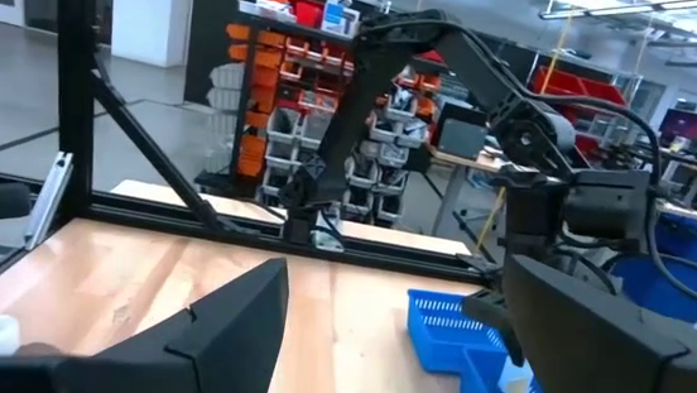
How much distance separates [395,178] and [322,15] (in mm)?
1003

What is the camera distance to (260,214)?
80.7 centimetres

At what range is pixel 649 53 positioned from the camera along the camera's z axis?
473.7 centimetres

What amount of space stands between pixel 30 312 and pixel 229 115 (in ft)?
8.067

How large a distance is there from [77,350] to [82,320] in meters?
0.049

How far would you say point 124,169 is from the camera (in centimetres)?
263.9

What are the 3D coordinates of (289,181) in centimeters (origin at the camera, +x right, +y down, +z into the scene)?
(-9.9, -2.6, 69.4)

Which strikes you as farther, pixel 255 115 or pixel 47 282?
pixel 255 115

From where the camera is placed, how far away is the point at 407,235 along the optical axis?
888 mm

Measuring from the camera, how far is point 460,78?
0.458 meters

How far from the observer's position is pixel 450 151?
2299mm

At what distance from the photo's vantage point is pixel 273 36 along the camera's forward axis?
2.518 m

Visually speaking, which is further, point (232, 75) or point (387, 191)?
point (232, 75)

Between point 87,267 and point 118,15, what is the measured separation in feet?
17.442

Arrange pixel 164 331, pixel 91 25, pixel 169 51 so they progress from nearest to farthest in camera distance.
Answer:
pixel 164 331 → pixel 91 25 → pixel 169 51

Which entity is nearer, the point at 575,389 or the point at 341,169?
the point at 575,389

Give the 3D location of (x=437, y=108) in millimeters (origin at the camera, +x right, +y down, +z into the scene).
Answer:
(517, -511, 2341)

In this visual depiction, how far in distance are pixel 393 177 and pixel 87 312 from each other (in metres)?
2.028

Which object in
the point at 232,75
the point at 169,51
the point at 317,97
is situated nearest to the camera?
the point at 317,97

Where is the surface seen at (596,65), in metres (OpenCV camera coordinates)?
(3.016, -1.594, 4.841)

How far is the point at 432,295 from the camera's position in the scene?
23.16 inches

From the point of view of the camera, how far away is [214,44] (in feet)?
12.917

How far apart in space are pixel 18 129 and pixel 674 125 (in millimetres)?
6474
